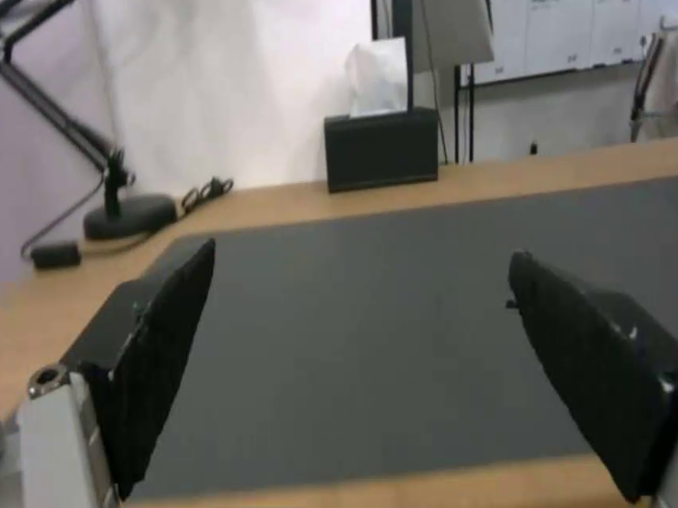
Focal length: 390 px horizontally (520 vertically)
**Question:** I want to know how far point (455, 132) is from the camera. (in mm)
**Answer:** 2815

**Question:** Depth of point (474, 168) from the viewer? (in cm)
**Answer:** 76.1

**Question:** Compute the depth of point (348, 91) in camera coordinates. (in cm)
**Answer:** 77.2

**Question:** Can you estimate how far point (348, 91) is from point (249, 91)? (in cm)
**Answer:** 19.8

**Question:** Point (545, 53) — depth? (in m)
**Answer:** 2.728

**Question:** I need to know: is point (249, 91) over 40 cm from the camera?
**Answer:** yep

